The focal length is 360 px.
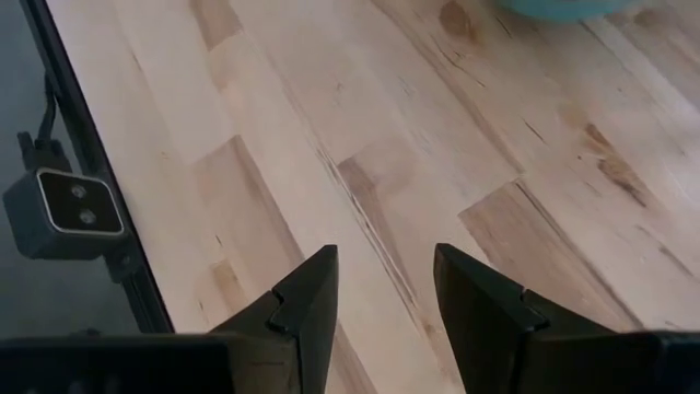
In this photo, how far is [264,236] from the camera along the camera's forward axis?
0.22 m

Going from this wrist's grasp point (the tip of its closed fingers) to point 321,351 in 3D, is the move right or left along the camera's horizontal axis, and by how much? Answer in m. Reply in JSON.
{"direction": "left", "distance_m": 0.018}

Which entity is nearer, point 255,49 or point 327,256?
point 327,256

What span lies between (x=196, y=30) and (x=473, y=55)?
7.82 inches

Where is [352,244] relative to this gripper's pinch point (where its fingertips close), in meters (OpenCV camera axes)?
(-0.012, 0.009, 0.097)

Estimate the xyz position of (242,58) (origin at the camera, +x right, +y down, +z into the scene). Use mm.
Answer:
(-79, -98, 247)

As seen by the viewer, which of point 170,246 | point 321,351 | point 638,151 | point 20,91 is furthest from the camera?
point 20,91

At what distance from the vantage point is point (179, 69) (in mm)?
257

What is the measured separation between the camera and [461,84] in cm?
21.1

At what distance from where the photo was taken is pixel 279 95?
235 millimetres

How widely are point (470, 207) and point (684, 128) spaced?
0.12m

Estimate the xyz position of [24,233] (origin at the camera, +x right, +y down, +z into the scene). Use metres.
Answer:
(-0.179, 0.019, 0.189)

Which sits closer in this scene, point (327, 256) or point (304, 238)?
point (327, 256)

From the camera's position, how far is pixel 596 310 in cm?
17.5

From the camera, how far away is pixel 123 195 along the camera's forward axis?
0.25 metres

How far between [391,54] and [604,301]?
0.597 ft

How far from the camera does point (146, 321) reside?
223 mm

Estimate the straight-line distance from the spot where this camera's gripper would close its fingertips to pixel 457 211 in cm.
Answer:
10.1

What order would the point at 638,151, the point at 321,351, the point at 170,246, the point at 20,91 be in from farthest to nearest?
the point at 20,91
the point at 170,246
the point at 638,151
the point at 321,351

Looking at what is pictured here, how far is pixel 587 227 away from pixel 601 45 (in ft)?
0.34

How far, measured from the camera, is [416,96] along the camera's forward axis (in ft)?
0.71

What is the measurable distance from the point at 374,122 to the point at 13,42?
1.057ft

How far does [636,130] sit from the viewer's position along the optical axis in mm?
187

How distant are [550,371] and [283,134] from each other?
0.669ft

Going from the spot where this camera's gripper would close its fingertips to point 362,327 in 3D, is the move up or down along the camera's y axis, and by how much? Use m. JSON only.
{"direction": "down", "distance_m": 0.054}

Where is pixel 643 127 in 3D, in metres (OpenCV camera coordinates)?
(0.153, -0.037, 0.186)

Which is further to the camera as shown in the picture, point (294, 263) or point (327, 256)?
point (294, 263)
